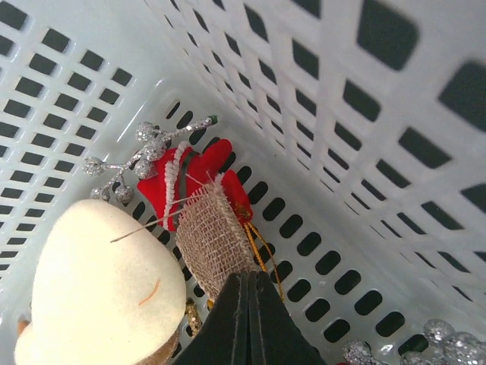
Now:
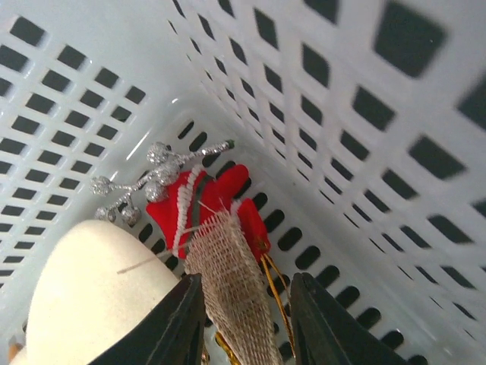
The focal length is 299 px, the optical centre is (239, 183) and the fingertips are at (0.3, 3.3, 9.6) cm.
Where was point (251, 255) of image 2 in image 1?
[237, 222]
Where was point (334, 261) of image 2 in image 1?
[316, 229]
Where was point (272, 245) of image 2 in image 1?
[255, 215]
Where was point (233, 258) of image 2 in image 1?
[220, 226]
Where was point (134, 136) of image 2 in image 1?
[124, 118]
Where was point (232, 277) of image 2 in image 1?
[219, 244]
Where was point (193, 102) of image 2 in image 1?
[178, 83]
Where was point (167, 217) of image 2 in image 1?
[156, 192]
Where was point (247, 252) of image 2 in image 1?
[233, 219]
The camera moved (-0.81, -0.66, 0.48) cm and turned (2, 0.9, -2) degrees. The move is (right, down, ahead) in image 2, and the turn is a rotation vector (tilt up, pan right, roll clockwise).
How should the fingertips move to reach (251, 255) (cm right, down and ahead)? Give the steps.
Match in image 1: (237, 222)
Lens distortion: small
Corrected for the turn = (237, 222) rotated by (-2, -0.9, 2) degrees = (231, 233)
Parallax in y = 233 − 255 = -22 px
Pixels from centre = 233 − 183 = 50 px
Depth = (focal length × move down − pixels from centre × move ahead) / parallax = (299 × (-0.66) − 50 × 0.48) / (-22) = (-197.34 − 24) / (-22) = -221.34 / (-22) = 10.1 cm
Right of the camera = (x − centre x) × depth / focal length = (251 − 239) × 10.1 / 299 = 0.4 cm
Down from the camera = (y − centre y) × depth / focal length = (255 − 183) × 10.1 / 299 = 2.4 cm
Offset = (right, down, depth) − fingertips = (0.4, 2.4, 10.1) − (0.3, 3.3, 9.6) = (0.1, -0.9, 0.5) cm
Would closing now pinch that exact spot? maybe
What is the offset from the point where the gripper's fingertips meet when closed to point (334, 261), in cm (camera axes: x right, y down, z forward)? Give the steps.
Match in image 1: (316, 229)
Lens distortion: small
Corrected for the turn = (316, 229) rotated by (-2, -0.9, 2) degrees = (310, 242)
Parallax in x = 310 − 334 = -24 px
Pixels from centre = 310 − 239 = 71 px
Depth = (focal length × move right − pixels from centre × move ahead) / parallax = (299 × (-0.81) − 71 × 0.48) / (-24) = (-242.19 − 34.08) / (-24) = -276.27 / (-24) = 11.5 cm
Right of the camera = (x − centre x) × depth / focal length = (334 − 239) × 11.5 / 299 = 3.7 cm
Down from the camera = (y − centre y) × depth / focal length = (261 − 183) × 11.5 / 299 = 3.0 cm
Offset = (right, down, depth) − fingertips = (3.7, 3.0, 11.5) − (0.3, 3.3, 9.6) = (3.4, -0.3, 1.9) cm
Would closing now pinch that exact spot? no
